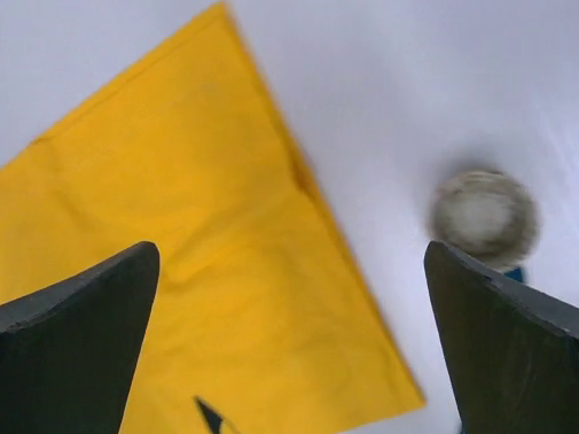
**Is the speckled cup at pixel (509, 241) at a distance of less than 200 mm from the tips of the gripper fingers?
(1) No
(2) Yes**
1

